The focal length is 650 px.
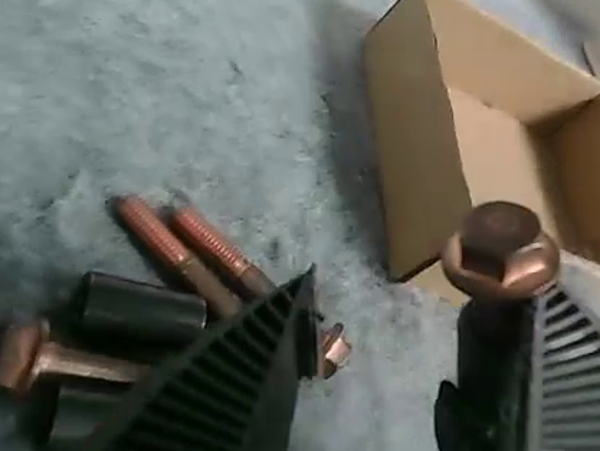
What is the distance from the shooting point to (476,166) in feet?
1.10

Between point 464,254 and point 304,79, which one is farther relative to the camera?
point 304,79

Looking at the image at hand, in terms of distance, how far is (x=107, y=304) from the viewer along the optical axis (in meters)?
0.18

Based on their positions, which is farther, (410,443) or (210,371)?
(410,443)

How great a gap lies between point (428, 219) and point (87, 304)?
0.441 ft

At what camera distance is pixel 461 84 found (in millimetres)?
360

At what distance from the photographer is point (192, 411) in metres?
0.10

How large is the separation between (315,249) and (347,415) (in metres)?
0.06

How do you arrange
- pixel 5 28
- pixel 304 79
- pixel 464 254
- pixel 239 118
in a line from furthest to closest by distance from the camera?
1. pixel 304 79
2. pixel 239 118
3. pixel 5 28
4. pixel 464 254

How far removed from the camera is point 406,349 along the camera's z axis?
23.8cm

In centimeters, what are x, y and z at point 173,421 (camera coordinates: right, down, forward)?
(-1.7, 2.7, 9.4)

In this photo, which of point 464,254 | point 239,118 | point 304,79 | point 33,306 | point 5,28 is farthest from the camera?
point 304,79

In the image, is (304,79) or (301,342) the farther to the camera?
(304,79)

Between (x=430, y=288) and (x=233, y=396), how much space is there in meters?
0.17

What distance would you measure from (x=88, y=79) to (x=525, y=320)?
0.17 meters

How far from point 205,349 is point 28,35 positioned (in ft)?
0.51

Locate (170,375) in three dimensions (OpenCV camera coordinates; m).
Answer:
(-0.019, 0.022, 0.102)

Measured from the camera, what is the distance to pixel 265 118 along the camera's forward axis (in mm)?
256

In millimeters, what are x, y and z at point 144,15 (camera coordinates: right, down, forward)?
(-59, -80, 248)

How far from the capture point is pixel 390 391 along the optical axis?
225 millimetres

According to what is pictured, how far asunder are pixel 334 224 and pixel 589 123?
0.22 meters

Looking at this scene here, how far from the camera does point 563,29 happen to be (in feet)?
1.61

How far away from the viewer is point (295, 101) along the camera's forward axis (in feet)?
0.89
